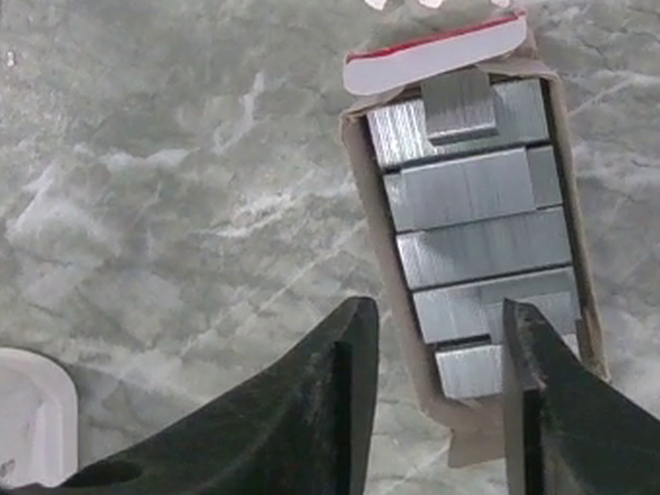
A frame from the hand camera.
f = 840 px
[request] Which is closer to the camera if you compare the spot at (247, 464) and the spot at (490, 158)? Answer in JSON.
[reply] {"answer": "spot at (247, 464)"}
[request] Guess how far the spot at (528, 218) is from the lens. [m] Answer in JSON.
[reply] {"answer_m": 0.165}
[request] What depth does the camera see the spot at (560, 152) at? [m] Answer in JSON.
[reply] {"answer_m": 0.162}
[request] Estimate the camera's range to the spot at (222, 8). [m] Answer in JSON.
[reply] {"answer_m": 0.170}
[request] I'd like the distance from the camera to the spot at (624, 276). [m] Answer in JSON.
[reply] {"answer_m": 0.173}
